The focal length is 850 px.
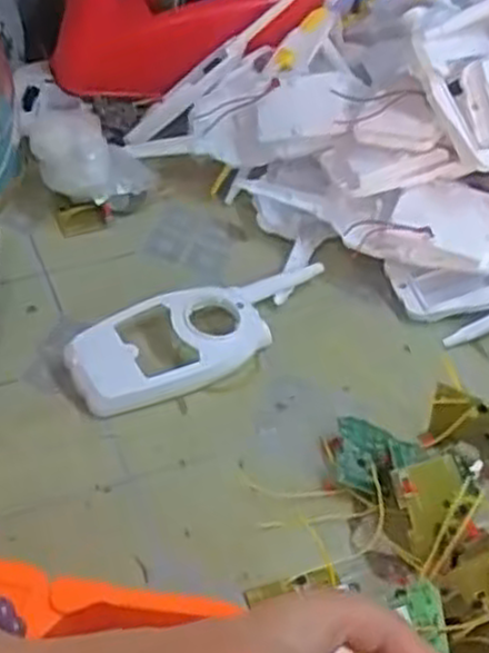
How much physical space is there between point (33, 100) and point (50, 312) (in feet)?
0.695

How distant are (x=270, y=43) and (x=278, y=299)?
206 mm

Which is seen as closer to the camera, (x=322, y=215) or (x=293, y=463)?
(x=293, y=463)

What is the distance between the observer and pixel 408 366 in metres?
0.481

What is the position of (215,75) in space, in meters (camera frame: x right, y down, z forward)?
(-0.020, -0.177, 0.588)

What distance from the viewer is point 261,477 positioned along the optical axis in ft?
1.394

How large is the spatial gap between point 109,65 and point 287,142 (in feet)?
0.552

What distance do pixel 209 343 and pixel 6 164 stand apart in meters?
0.189

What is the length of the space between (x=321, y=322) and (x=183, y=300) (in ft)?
0.284

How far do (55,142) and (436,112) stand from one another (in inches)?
9.36

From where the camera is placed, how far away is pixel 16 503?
15.98 inches

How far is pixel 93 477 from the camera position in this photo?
0.417m

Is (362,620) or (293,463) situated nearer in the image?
(362,620)

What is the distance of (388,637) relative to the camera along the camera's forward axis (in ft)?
0.754

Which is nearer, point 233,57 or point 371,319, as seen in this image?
point 371,319

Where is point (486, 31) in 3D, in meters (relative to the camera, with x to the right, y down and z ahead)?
(0.141, -0.171, 0.494)

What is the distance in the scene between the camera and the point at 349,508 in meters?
0.414

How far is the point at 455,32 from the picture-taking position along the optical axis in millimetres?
490

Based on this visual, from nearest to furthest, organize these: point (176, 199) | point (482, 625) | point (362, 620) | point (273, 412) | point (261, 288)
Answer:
point (362, 620)
point (482, 625)
point (273, 412)
point (261, 288)
point (176, 199)

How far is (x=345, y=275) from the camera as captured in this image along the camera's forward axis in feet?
1.749

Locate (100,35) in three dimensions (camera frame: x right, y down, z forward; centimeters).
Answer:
(-10.4, -21.2, 60.0)

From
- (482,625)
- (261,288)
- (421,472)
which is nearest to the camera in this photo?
(482,625)

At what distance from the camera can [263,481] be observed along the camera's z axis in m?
0.424
